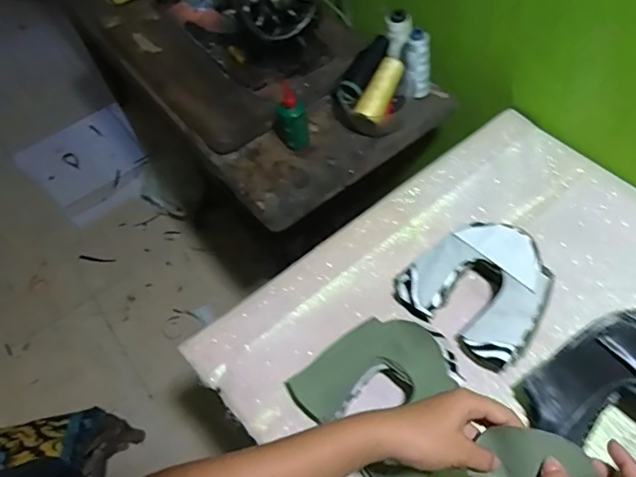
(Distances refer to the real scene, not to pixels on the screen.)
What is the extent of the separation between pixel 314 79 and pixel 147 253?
100.8 centimetres

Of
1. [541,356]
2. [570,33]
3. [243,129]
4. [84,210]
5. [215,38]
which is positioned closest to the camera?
[541,356]

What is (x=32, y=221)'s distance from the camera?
1.870m

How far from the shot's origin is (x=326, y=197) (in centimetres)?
78.4

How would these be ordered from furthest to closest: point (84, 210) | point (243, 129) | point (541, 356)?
1. point (84, 210)
2. point (243, 129)
3. point (541, 356)

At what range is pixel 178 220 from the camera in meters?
1.690

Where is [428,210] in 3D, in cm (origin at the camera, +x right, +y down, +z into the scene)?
(15.9, -4.1, 71.8)

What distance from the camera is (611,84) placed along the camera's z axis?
2.000ft

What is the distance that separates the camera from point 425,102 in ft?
2.734

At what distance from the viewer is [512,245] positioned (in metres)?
0.593

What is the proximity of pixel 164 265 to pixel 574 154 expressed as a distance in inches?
49.12

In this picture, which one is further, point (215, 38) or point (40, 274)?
point (40, 274)

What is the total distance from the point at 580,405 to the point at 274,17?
2.240 ft

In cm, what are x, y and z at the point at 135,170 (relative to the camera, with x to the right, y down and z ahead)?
(-66.0, -24.9, 189.3)

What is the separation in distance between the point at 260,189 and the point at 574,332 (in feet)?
1.570

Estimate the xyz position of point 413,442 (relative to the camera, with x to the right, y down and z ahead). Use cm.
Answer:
(7.2, 15.3, 37.4)

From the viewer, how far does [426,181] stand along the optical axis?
0.735 meters

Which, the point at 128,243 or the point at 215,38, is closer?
the point at 215,38

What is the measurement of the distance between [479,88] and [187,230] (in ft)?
3.646

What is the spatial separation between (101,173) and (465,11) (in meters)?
1.547

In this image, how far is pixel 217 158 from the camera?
82.8 cm

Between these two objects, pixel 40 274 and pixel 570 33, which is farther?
pixel 40 274

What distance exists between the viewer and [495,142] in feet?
2.451
